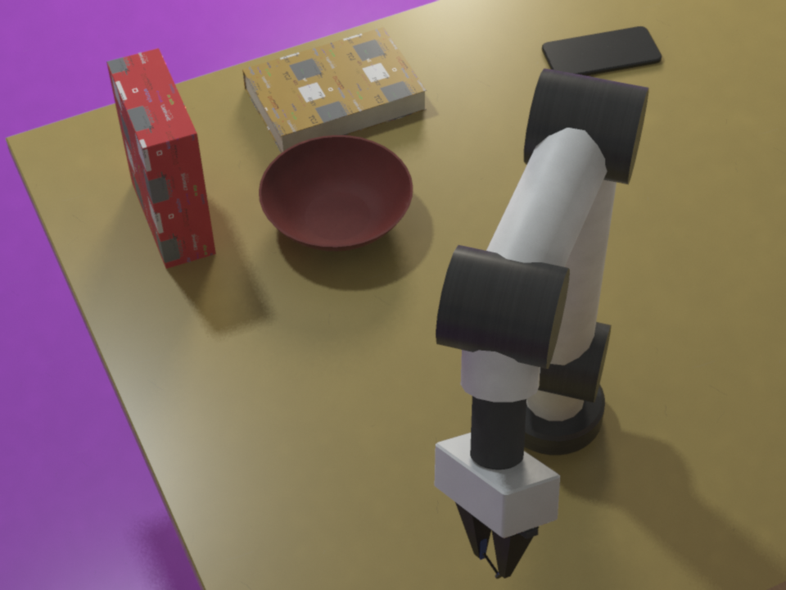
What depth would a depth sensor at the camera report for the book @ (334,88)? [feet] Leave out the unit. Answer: 6.3
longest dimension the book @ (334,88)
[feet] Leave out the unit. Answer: 0.7
